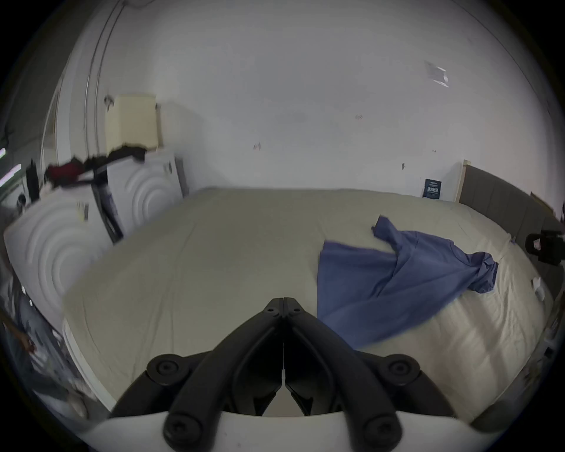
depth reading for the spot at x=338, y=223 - 561 mm
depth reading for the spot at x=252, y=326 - 74 mm
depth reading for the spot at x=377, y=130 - 813 mm
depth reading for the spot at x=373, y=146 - 862 mm
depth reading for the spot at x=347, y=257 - 368 mm
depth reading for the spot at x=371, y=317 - 241 mm
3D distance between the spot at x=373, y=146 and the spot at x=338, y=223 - 684 mm
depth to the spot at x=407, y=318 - 224 mm
